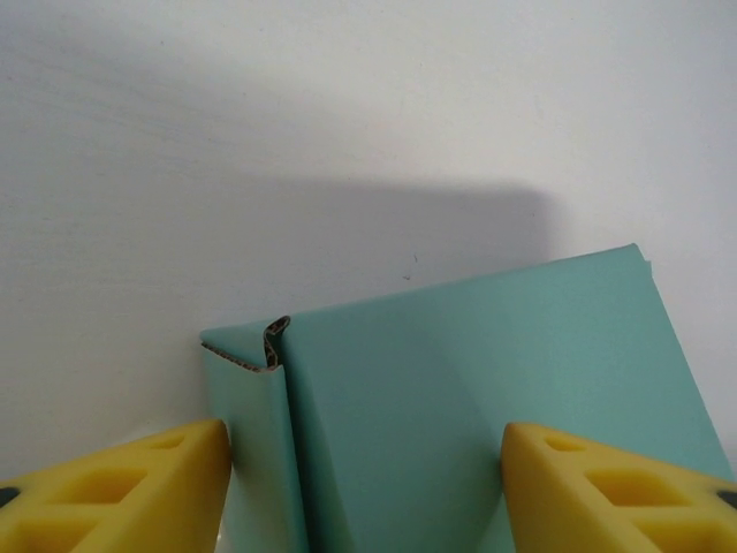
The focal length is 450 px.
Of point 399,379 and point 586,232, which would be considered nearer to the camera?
point 399,379

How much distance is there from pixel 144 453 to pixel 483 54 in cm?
16.3

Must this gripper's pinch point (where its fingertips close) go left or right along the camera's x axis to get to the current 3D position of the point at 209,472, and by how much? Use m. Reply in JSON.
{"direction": "left", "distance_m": 0.031}

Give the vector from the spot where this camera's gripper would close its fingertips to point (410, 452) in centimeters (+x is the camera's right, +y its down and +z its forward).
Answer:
(0.7, -0.2, -0.9)

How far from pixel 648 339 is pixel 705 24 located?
27.6 cm

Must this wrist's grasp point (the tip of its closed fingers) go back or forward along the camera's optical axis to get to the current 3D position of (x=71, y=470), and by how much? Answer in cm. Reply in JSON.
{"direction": "back", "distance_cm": 2.4}

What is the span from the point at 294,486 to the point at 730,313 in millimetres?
413

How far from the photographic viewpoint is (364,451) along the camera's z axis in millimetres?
80

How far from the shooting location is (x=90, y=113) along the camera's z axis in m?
0.091

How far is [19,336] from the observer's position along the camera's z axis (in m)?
0.086

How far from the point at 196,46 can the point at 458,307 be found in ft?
0.278

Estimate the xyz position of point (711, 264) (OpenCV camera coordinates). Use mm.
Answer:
(250, -9, 322)

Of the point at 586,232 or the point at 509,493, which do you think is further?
the point at 586,232

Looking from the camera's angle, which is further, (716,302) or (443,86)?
(716,302)

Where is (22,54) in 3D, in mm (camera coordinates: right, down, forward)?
(-64, -42, 84)

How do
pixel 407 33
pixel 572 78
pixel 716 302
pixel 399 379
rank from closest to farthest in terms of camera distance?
pixel 399 379 → pixel 407 33 → pixel 572 78 → pixel 716 302

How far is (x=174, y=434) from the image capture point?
8.2cm

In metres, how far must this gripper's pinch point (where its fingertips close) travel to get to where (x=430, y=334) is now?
0.025

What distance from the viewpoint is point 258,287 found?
11.5 centimetres

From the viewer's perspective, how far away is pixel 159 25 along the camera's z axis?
0.098 metres

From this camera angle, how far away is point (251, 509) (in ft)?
0.298

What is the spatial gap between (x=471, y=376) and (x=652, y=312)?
0.084 meters

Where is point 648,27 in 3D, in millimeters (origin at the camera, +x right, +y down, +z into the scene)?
(156, -137, 245)

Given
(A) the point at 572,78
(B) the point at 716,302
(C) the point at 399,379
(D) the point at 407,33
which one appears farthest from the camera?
(B) the point at 716,302

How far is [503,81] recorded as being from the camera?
172 mm

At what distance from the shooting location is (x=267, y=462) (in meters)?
0.081

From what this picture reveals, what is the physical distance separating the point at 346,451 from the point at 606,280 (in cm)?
9.8
